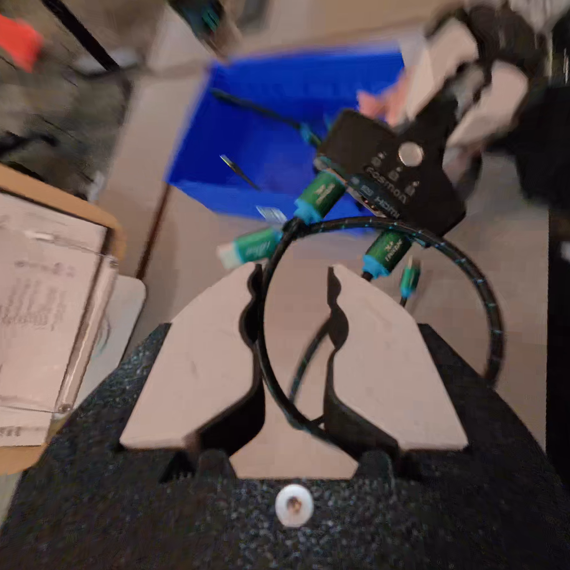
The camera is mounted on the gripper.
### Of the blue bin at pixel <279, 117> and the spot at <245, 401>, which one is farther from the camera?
blue bin at pixel <279, 117>

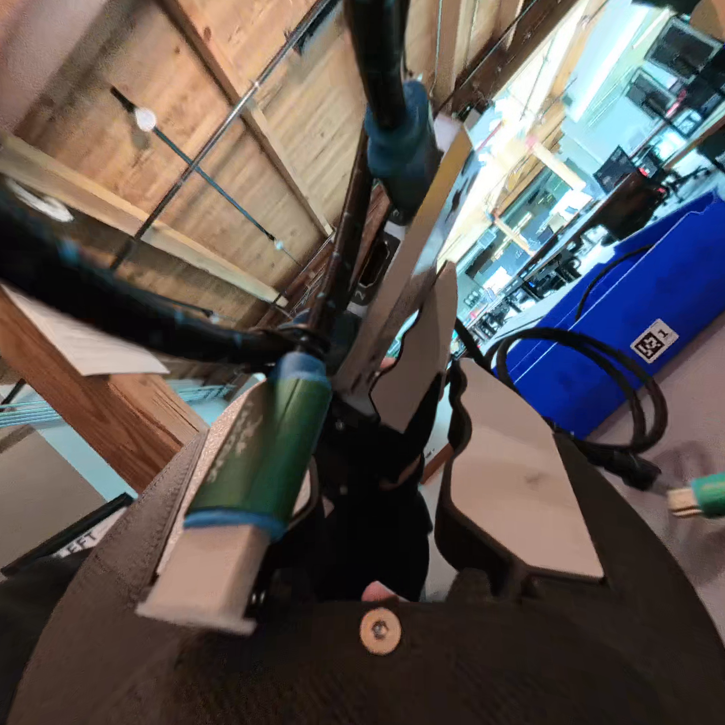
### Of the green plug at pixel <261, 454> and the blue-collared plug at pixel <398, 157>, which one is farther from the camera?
blue-collared plug

